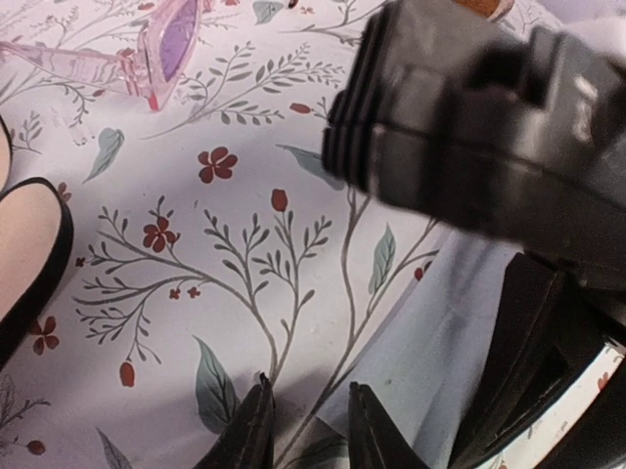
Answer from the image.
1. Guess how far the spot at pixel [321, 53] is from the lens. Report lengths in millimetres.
Around 165 mm.
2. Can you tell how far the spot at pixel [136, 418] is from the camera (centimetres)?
Maybe 8.5 cm.
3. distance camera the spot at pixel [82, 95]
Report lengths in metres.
0.129 m.
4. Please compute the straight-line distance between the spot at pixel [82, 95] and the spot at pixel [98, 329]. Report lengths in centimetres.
11.3 cm
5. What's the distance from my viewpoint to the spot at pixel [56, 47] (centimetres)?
13.8 cm.
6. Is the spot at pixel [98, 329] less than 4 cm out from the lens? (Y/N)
N
